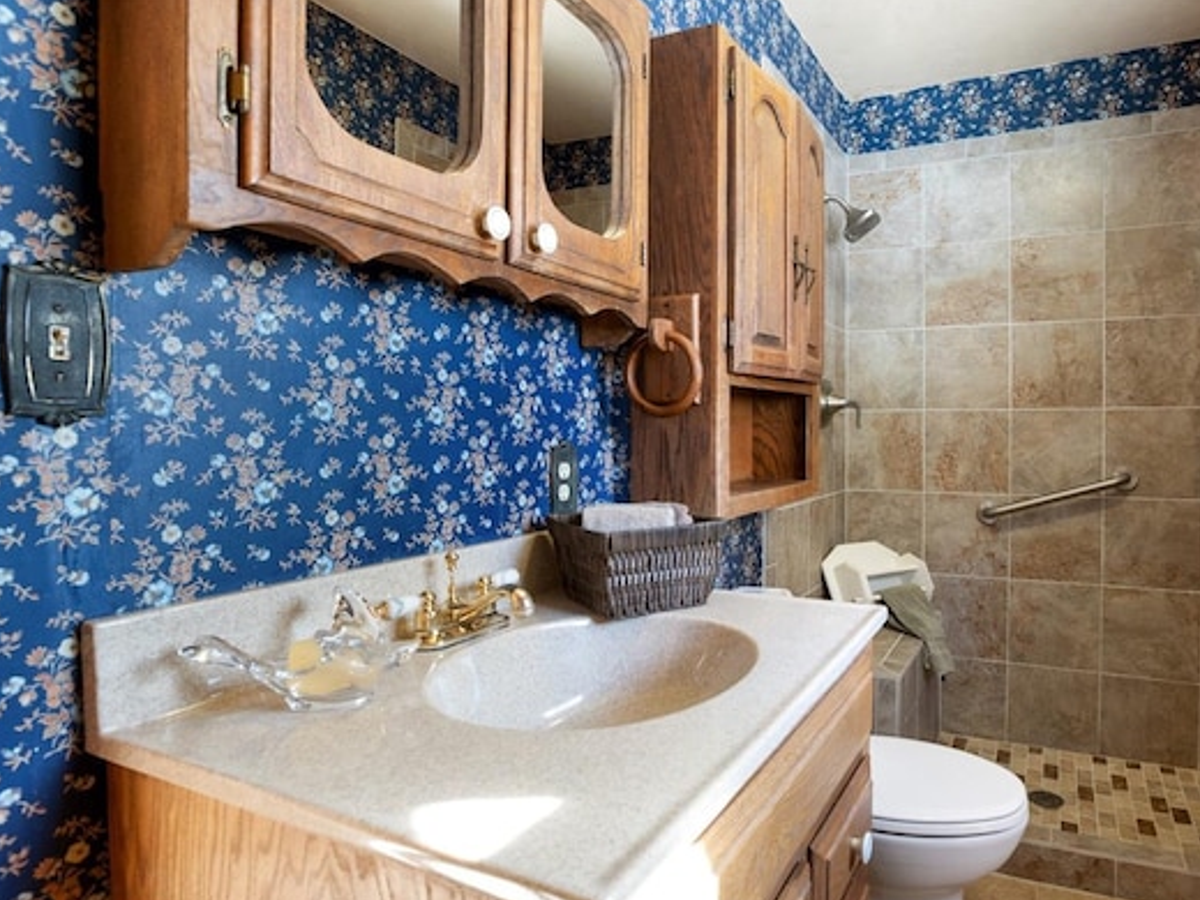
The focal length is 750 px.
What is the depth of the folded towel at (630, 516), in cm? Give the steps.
Opposite edges: (581, 519), (690, 516)
Physical size ≈ 17.9 cm
Size in pixels = √((690 − 581)² + (519 − 516)²) = 109 px
Distance = focal length × physical size ÷ size in pixels = 750 × 17.9 ÷ 109 = 123.2 cm
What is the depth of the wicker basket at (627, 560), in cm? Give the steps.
Opposite edges: (546, 528), (727, 535)
Physical size ≈ 28.0 cm
Size in pixels = √((727 − 546)² + (535 − 528)²) = 181 px
Distance = focal length × physical size ÷ size in pixels = 750 × 28.0 ÷ 181 = 116.0 cm
